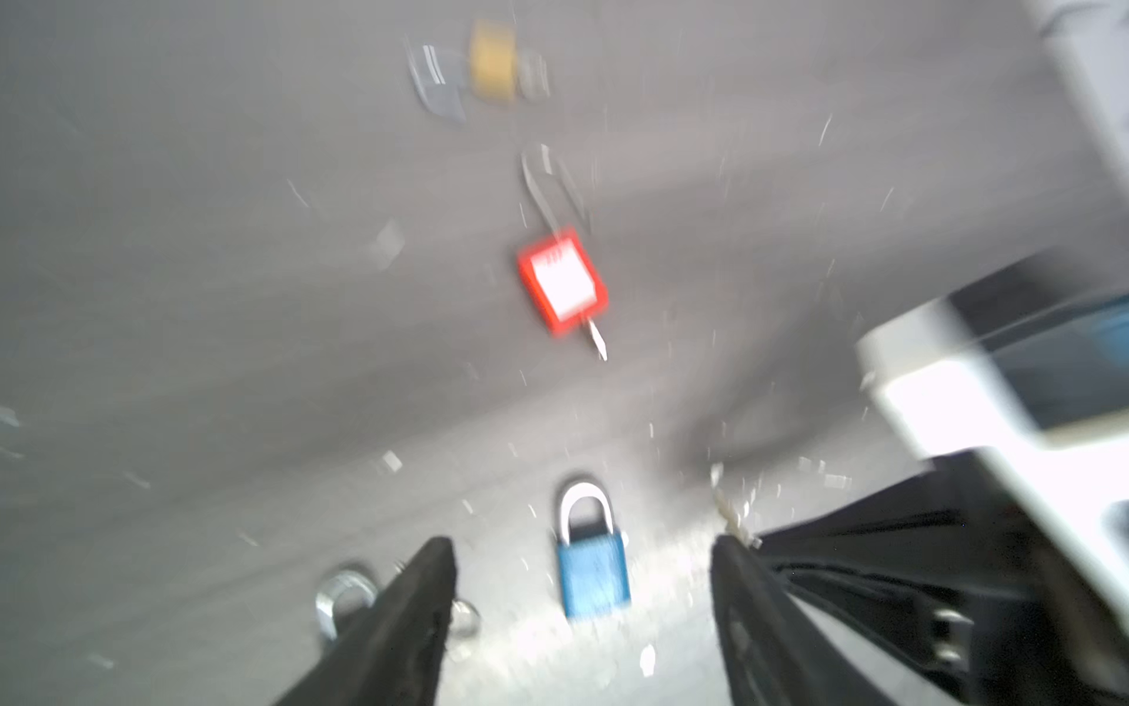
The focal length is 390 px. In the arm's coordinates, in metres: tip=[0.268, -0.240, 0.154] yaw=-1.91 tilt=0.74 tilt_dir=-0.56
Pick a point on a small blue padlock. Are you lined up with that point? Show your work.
Small blue padlock: pixel (593, 560)
Going straight down, the gripper lands at: (527, 496)
Error right in the picture ≈ 0.036 m
Error up in the picture ≈ -0.031 m
Picture right, in the arm's axes = (cos(yaw), sin(yaw)) = (cos(-1.91), sin(-1.91)) = (-0.333, -0.943)
Picture up, in the arm's axes = (-sin(yaw), cos(yaw)) = (0.943, -0.333)
Move = error right × picture right + error up × picture up = 0.036 × (-0.333, -0.943) + (-0.031) × (0.943, -0.333) = (-0.041, -0.024) m
Target = tip + move = (0.268, -0.240) + (-0.041, -0.024) = (0.227, -0.264) m
Length of the move = √((-0.041)² + (-0.024)²) = 0.048 m
Lined up (within 0.02 m)? 0.048 ≥ 0.02, so no
